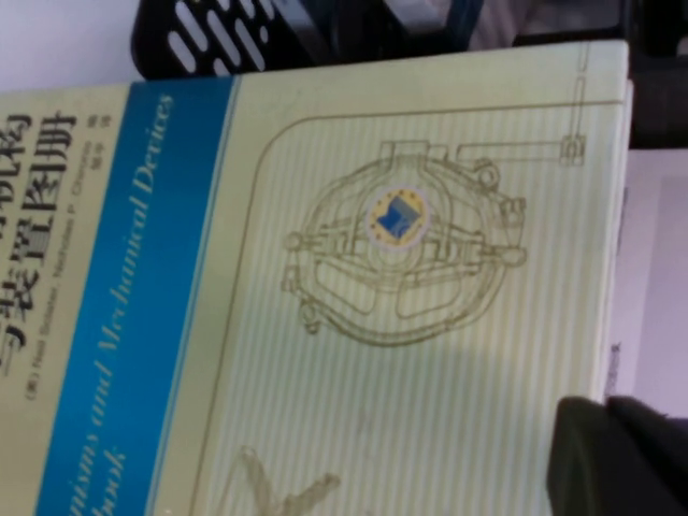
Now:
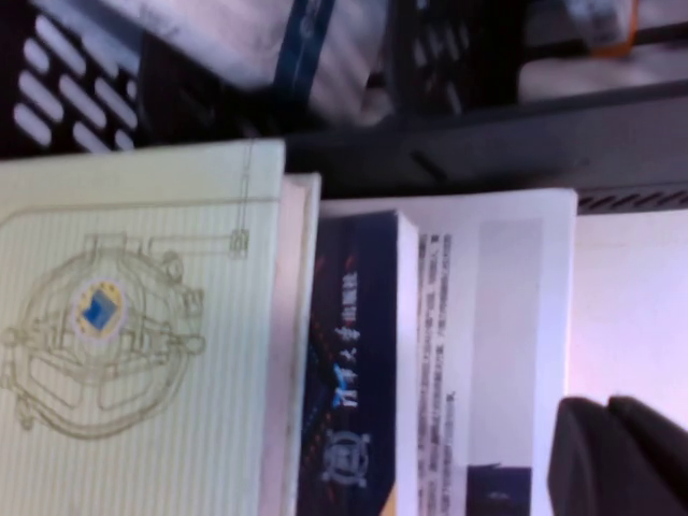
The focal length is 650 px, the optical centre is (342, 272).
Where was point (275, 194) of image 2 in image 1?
[620, 96]
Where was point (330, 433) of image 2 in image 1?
hidden
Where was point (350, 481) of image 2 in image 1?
hidden
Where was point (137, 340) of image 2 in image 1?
[442, 249]
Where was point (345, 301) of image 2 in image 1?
hidden
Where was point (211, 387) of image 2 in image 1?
[535, 302]
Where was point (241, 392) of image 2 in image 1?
[574, 309]
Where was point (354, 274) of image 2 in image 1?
hidden
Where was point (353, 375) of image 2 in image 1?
hidden
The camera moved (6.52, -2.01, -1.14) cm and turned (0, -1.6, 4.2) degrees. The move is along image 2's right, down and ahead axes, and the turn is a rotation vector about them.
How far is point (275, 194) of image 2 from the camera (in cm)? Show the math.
In image 1: (620, 96)
Lens distortion: small
Corrected for the turn = (620, 96) rotated by (0, 1.6, -4.2) degrees = (628, 73)
Parallax in x = 628 − 275 = 353 px
Pixels from centre = 628 − 342 = 286 px
Depth = (focal length × move right − pixels from centre × move ahead) / parallax = (650 × 6.52 − 286 × (-1.14)) / 353 = (4238 − (-326.04)) / 353 = 4564.04 / 353 = 12.9 cm
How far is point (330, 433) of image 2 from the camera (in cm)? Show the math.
In image 1: hidden, so can't triangulate
Depth ≈ 17.2 cm
